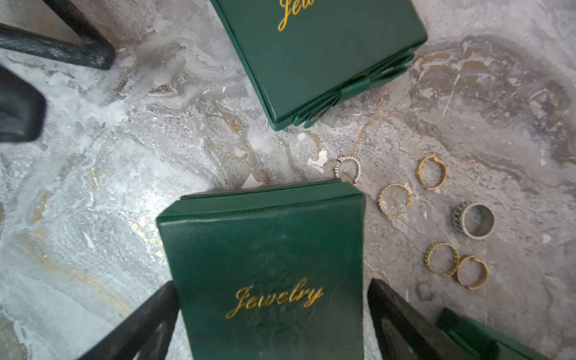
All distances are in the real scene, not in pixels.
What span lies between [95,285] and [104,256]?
0.019 m

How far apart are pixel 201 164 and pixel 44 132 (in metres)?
0.107

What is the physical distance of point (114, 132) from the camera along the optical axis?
13.4cm

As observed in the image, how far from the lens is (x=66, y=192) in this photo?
13.4 centimetres

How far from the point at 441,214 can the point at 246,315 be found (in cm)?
13.4

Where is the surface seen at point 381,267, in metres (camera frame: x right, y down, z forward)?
(0.070, 0.055, 0.133)

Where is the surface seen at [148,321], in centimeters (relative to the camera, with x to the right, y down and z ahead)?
(-4.8, 5.0, 7.5)

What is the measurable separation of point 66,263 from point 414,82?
25.7 cm

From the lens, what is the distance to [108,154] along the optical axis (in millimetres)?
134

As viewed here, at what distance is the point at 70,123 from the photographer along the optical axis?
0.134 metres

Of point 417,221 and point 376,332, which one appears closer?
point 376,332

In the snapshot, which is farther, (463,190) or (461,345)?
(463,190)

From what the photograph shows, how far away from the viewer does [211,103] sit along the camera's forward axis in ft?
0.438

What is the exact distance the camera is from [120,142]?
13.4cm

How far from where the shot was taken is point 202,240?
0.265 feet

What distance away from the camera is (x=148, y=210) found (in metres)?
0.134

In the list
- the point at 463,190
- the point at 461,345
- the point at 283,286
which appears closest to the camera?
the point at 283,286

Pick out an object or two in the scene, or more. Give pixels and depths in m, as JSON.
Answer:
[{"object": "larger flat green Jewelry box", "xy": [318, 56], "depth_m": 0.097}, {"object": "marble table", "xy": [93, 186], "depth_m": 0.134}, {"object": "small green box lettered Jewelry", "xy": [264, 249], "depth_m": 0.082}]
